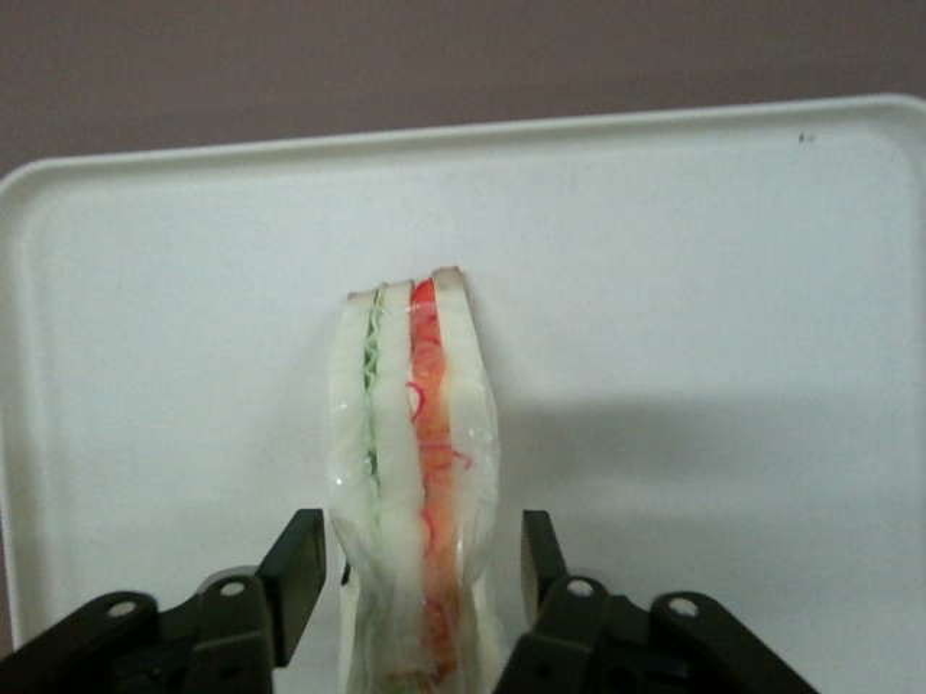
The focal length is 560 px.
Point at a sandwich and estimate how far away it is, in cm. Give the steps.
Position in the image: (413, 463)
Endpoints: (329, 483), (498, 480)
Apparent size = √((498 − 329)² + (483 − 480)²) = 169 px
Physical size ≈ 4.9 cm
Distance = focal length × physical size / apparent size = 560 × 4.9 / 169 = 16.2 cm
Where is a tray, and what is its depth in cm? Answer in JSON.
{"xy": [695, 289], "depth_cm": 22.1}
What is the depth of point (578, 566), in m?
0.225
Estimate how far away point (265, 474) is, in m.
0.227
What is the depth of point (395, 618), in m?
0.155
